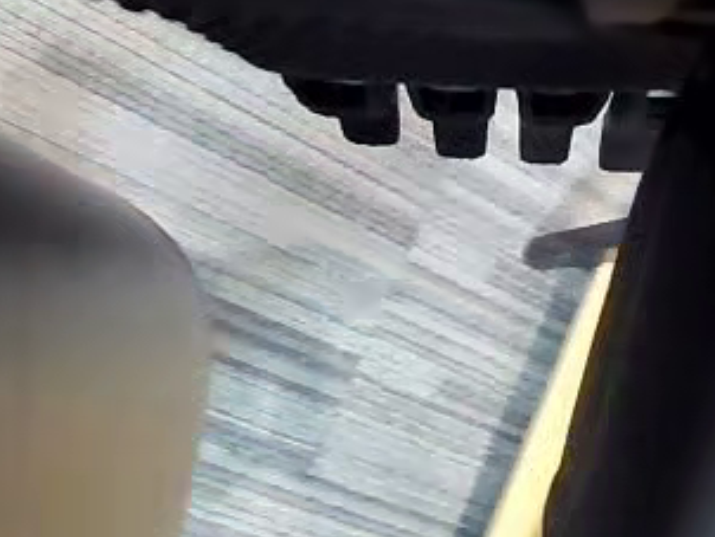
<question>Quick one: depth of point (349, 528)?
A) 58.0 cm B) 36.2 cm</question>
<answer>A</answer>
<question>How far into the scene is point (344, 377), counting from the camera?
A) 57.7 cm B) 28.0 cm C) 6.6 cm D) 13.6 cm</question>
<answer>A</answer>
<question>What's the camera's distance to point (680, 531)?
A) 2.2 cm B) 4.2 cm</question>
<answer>B</answer>
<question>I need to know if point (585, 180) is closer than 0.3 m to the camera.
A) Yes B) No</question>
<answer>B</answer>
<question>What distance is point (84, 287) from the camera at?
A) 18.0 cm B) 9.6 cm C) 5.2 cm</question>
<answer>A</answer>
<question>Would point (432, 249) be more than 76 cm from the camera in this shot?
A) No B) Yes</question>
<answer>A</answer>
